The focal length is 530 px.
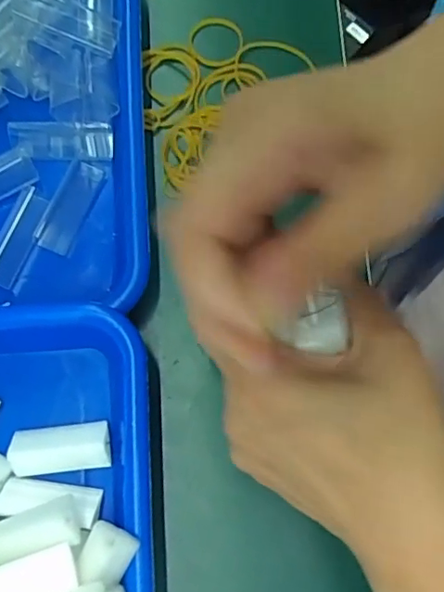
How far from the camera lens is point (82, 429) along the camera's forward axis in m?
0.255

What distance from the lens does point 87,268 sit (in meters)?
0.286

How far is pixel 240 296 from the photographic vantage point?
153 millimetres

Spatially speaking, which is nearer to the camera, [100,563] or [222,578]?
[100,563]

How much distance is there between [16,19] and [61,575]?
0.267m

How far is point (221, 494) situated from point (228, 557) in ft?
0.096

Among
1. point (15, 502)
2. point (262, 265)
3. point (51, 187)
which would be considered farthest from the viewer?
point (51, 187)

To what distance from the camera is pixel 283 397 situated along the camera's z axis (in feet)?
0.607

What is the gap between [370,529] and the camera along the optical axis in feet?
0.601

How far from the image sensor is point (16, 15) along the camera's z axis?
275mm

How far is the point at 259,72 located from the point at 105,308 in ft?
0.564

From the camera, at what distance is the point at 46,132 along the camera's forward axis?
0.969ft

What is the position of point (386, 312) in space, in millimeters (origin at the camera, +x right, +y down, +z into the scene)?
(63, 6, 206)

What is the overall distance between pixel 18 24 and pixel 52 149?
6.3cm

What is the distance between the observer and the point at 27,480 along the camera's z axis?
24.9 cm

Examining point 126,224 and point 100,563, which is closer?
point 100,563

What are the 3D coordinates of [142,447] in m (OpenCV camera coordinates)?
(-0.036, 0.069, 0.238)

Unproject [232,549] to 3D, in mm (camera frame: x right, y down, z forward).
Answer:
(5, 124, 256)

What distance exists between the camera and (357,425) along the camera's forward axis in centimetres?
18.1

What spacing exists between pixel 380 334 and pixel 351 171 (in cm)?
7.0

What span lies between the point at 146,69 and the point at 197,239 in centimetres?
21.5

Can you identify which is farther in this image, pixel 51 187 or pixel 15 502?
pixel 51 187

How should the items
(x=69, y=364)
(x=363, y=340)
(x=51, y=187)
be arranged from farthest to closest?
(x=51, y=187), (x=69, y=364), (x=363, y=340)
